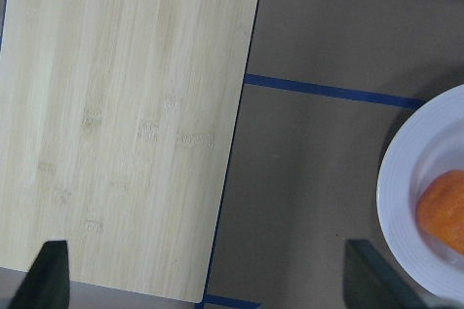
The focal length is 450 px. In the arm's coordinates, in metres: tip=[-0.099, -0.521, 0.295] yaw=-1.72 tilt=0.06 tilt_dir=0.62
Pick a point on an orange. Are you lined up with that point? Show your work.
Orange: at (447, 205)
Spot straight below the gripper: (194, 126)
Offset right in the image ≈ 0.236 m
Offset up in the image ≈ -0.076 m
Image right, in the arm's axes = (cos(yaw), sin(yaw)) = (cos(-1.72), sin(-1.72)) = (-0.149, -0.989)
Image up, in the arm's axes = (-sin(yaw), cos(yaw)) = (0.989, -0.149)
Move = offset right × image right + offset up × image up = 0.236 × (-0.149, -0.989) + (-0.076) × (0.989, -0.149) = (-0.110, -0.222) m
Target = tip + move = (-0.099, -0.521) + (-0.110, -0.222) = (-0.209, -0.743) m
Length of the move = √((-0.110)² + (-0.222)²) = 0.248 m
Lined up (within 0.02 m)? 0.248 ≥ 0.02, so no
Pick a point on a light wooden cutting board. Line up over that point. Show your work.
Light wooden cutting board: at (124, 57)
Spot straight below the gripper: (194, 126)
Offset right in the image ≈ -0.069 m
Offset up in the image ≈ 0.070 m
Image right, in the arm's axes = (cos(yaw), sin(yaw)) = (cos(-1.72), sin(-1.72)) = (-0.149, -0.989)
Image up, in the arm's axes = (-sin(yaw), cos(yaw)) = (0.989, -0.149)
Move = offset right × image right + offset up × image up = -0.069 × (-0.149, -0.989) + 0.070 × (0.989, -0.149) = (0.080, 0.058) m
Target = tip + move = (-0.099, -0.521) + (0.080, 0.058) = (-0.019, -0.463) m
Length of the move = √(0.080² + 0.058²) = 0.099 m
Lined up before the move (within 0.02 m)? 0.099 ≥ 0.02, so no
